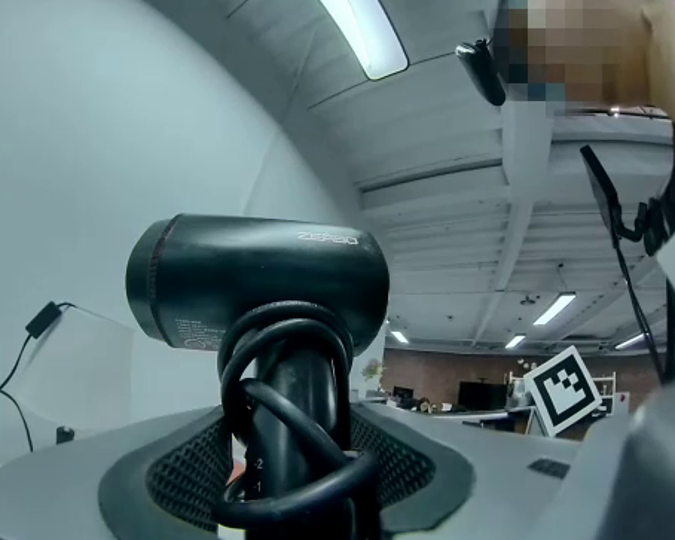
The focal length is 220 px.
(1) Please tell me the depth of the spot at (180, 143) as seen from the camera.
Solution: 57.5 centimetres
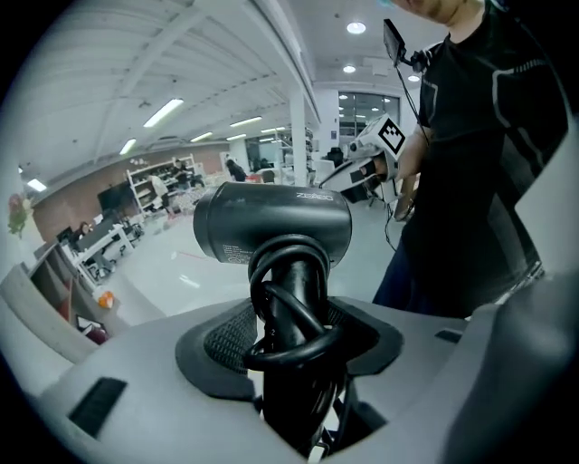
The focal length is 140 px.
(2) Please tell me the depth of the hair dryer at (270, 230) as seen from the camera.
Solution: 10.8 centimetres
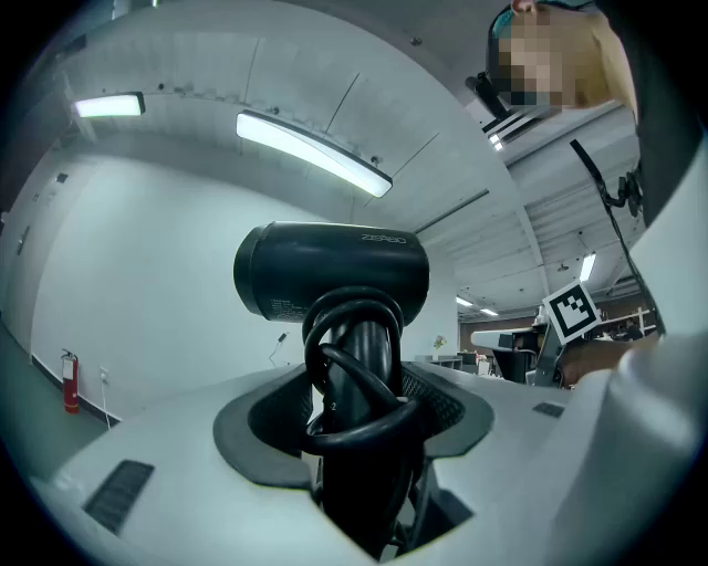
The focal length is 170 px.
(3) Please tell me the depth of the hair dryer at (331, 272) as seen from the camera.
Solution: 10.9 centimetres
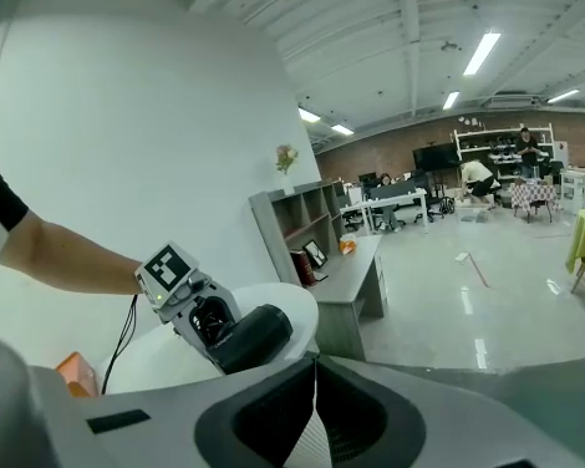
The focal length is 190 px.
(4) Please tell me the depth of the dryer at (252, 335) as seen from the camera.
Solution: 23.2 centimetres
